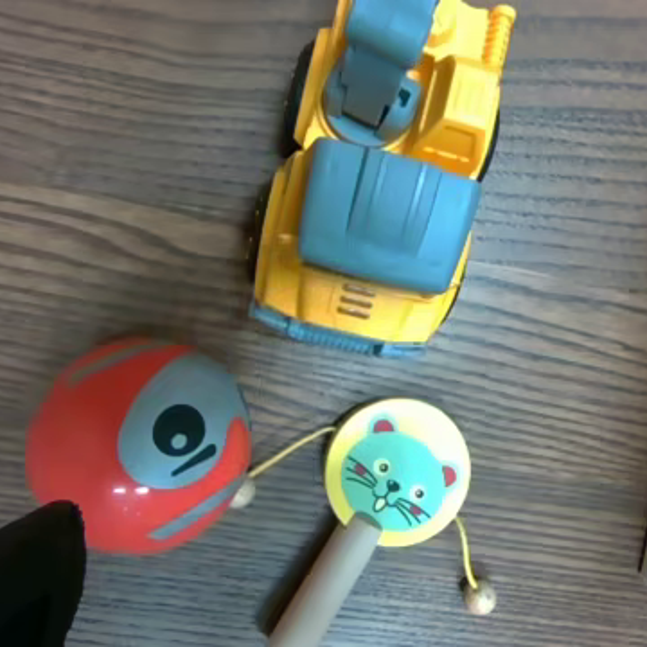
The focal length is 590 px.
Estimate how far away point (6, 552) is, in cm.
7.5
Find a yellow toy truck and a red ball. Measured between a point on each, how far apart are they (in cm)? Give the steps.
Yellow toy truck: at (367, 205), depth ≈ 13.3 cm
Red ball: at (141, 428), depth ≈ 14.0 cm
Offset across the image ≈ 7.5 cm
Depth offset = 14.0 - 13.3 = 0.7 cm
Straight-line distance = √(offset across the image² + depth offset²) = √(7.5² + 0.7²) = 7.5 cm
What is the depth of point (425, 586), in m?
0.212
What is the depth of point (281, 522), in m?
0.203
